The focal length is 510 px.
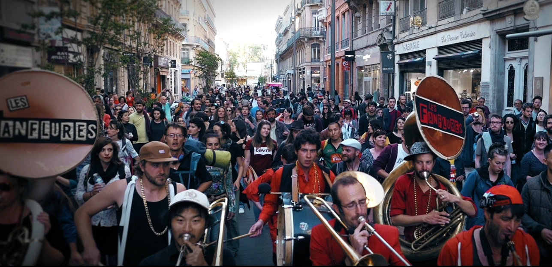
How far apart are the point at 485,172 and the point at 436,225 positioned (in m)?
1.83

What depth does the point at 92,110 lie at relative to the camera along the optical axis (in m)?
2.85

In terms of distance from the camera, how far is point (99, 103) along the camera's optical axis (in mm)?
5824

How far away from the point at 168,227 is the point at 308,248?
117 cm

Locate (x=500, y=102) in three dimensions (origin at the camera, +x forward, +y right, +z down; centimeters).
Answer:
(1531, 673, -92)

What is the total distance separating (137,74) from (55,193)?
2994mm

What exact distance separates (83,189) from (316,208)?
8.40 ft

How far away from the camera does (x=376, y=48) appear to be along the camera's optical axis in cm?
2906

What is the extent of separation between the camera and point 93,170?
5113mm

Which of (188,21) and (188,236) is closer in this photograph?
(188,236)

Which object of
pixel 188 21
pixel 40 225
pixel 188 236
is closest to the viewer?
pixel 40 225

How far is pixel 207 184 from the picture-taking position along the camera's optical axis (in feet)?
17.5

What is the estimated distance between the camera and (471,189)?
552 cm

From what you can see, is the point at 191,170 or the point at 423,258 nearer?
the point at 423,258

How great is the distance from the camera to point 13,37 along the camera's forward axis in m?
2.35

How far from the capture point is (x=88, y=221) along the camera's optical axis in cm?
321

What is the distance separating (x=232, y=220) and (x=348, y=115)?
21.4 feet

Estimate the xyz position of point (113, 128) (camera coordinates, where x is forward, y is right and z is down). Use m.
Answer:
(7.38, -2.34, -0.07)

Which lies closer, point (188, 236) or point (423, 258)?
point (188, 236)

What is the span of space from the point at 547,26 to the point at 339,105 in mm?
21370

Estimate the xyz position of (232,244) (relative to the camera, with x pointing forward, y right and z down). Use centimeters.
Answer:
(636, -54, 138)

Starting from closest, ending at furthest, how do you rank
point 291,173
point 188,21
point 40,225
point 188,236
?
point 40,225, point 188,236, point 291,173, point 188,21

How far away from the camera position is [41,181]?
8.36ft
